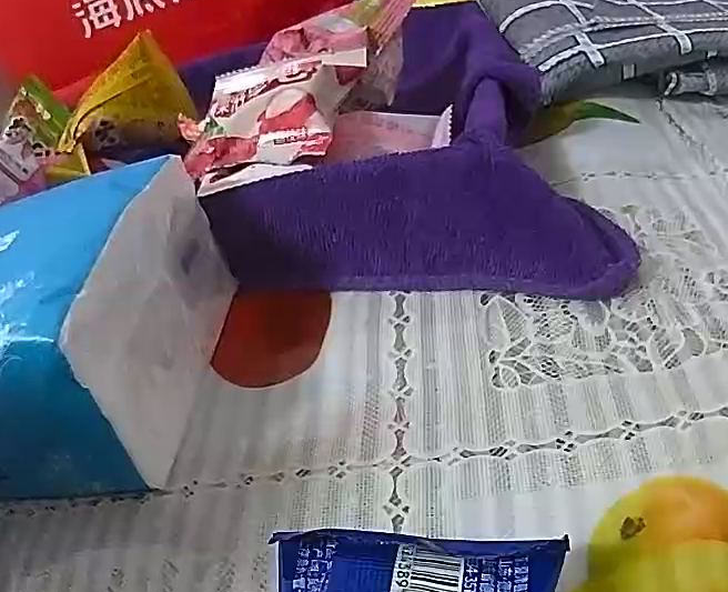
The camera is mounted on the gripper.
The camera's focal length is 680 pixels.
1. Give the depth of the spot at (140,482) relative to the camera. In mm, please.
Roughly 167mm.
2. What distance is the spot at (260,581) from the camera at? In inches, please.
Roughly 5.5in.
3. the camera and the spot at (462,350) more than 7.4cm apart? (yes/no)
Yes.
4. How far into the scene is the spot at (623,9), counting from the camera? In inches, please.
Roughly 11.8in.
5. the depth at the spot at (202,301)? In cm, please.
Roughly 20.9cm.
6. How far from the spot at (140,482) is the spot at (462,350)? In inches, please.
Roughly 3.6in.
